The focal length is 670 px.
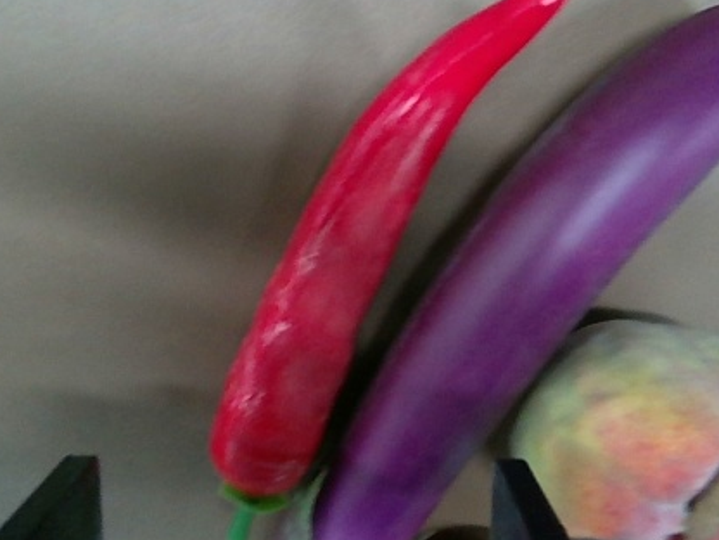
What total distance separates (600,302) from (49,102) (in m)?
0.18

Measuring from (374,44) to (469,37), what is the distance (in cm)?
3.2

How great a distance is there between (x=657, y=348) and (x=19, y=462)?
7.42 inches

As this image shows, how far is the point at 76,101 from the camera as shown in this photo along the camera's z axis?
0.17 metres

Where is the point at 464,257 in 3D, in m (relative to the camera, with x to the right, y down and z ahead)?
(0.028, -0.004, 0.179)

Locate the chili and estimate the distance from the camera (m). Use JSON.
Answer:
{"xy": [370, 232], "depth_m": 0.171}

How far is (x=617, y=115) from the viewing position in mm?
161

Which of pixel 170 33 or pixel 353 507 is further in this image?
pixel 353 507

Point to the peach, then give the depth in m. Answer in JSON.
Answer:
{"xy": [664, 440], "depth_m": 0.169}

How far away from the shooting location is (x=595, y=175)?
0.530 feet

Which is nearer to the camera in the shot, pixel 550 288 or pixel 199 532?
pixel 550 288

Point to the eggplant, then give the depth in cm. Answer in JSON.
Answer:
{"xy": [560, 267], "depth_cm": 16.7}

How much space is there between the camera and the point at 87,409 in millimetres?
201

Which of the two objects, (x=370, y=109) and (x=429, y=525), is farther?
(x=429, y=525)

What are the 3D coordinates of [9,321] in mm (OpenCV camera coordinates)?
(-98, 14, 185)

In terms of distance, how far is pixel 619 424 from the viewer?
0.17 meters

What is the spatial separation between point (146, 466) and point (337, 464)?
0.203ft

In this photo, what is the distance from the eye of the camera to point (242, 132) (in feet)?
0.59

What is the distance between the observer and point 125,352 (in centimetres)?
19.6

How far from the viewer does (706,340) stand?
0.20 m
